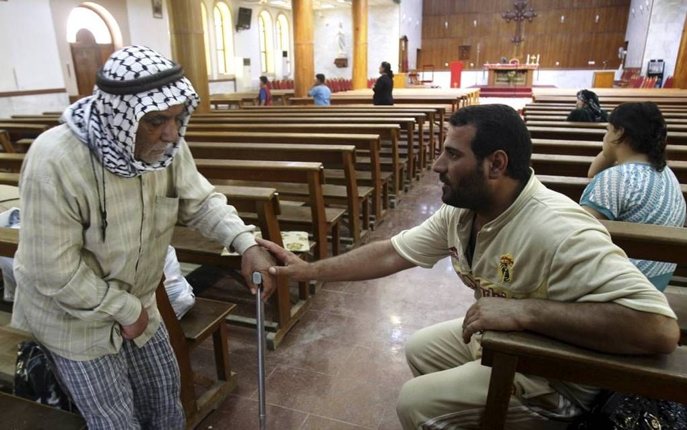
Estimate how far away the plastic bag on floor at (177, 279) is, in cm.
206.2
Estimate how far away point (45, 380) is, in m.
1.59
